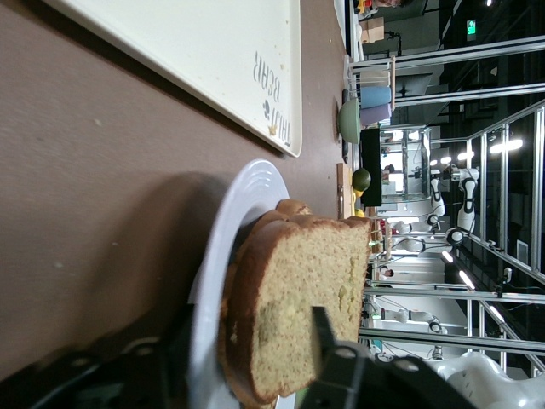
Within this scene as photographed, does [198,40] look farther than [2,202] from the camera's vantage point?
Yes

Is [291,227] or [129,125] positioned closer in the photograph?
[129,125]

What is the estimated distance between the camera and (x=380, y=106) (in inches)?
47.41

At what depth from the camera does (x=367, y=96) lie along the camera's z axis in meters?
1.195

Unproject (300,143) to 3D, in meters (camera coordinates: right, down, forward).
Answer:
(0.032, -0.084, 0.429)

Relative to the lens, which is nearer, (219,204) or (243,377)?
(243,377)

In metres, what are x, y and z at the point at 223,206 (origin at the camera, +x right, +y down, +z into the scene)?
(-0.022, -0.001, 0.144)

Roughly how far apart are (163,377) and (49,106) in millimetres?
98

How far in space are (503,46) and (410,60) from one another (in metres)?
0.313

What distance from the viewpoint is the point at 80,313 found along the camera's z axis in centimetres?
12.3

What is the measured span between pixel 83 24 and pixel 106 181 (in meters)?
0.058

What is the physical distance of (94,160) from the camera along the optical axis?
0.131 m

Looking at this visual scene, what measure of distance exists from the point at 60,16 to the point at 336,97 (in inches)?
35.84

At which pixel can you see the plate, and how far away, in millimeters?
(214,281), 129 millimeters

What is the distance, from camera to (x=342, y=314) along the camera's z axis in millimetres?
230

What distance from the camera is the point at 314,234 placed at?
0.197 meters

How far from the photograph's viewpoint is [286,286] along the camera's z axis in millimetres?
176

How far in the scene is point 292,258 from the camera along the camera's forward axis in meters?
0.179

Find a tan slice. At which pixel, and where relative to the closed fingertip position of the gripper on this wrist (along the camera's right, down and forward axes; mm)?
[297,298], offset (23, -11, 21)
